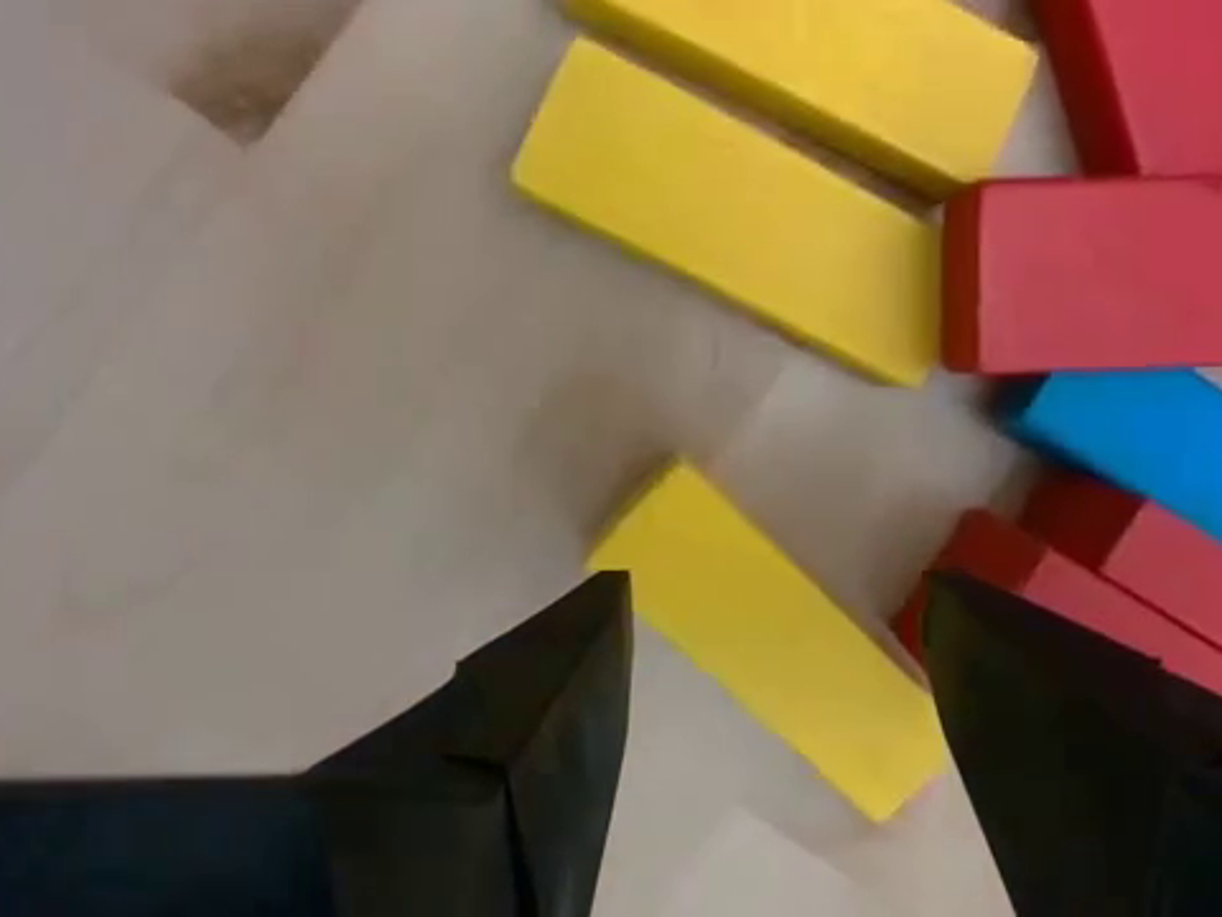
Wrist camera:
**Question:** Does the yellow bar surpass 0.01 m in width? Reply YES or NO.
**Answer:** YES

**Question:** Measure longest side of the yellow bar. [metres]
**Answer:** 0.074

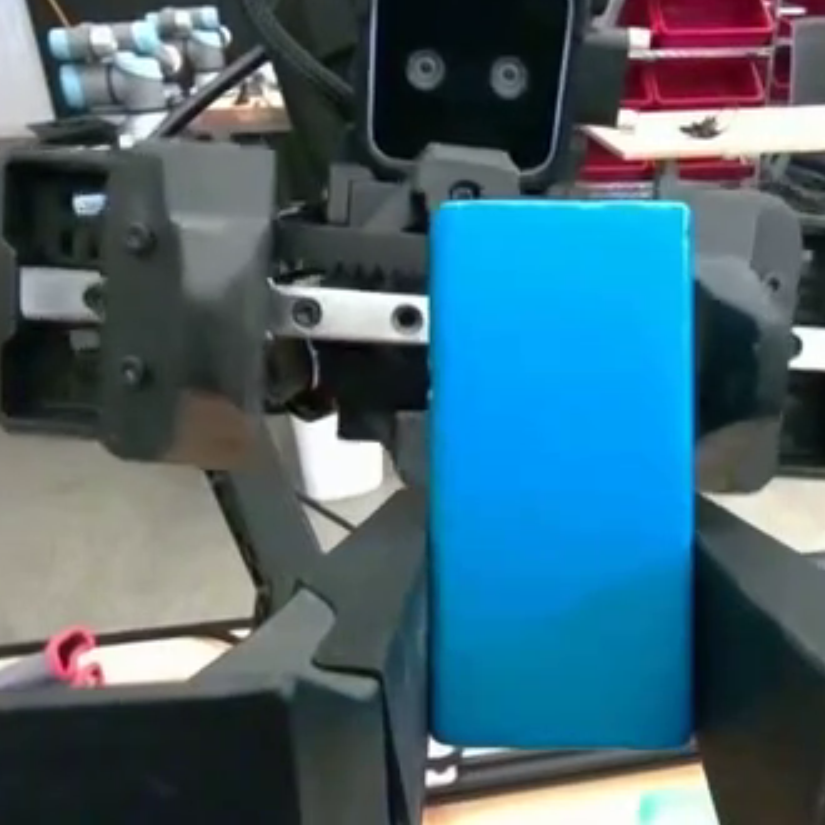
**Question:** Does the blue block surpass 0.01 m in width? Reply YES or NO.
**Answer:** YES

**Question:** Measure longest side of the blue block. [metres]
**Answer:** 0.060

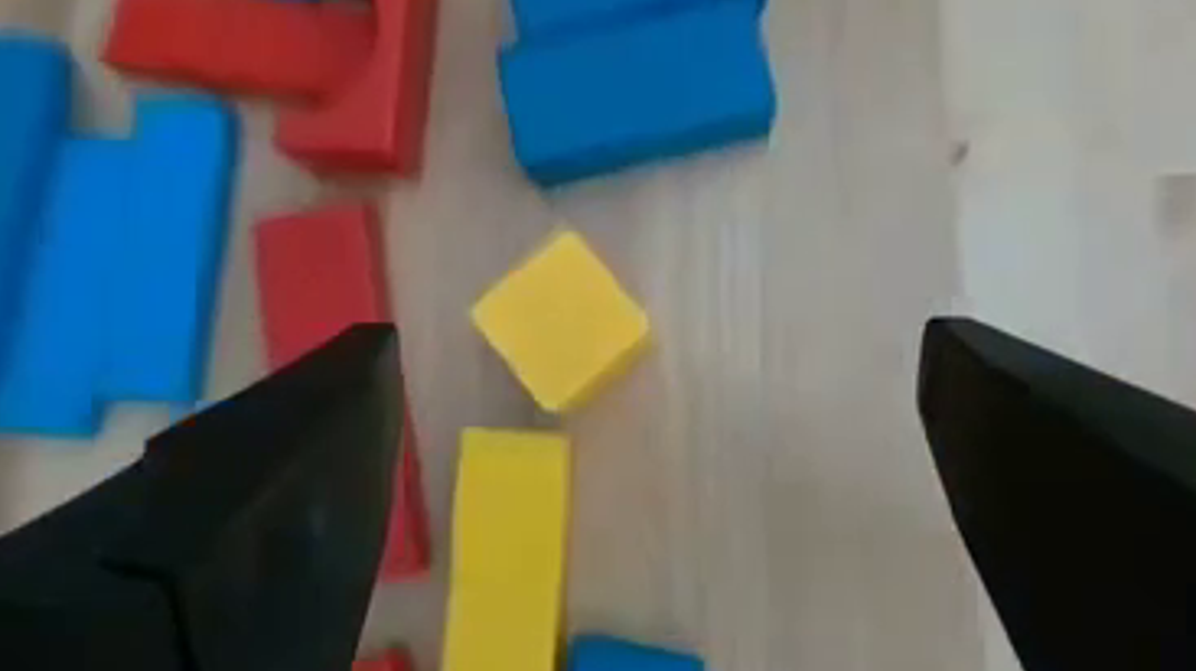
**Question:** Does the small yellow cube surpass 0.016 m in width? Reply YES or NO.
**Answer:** YES

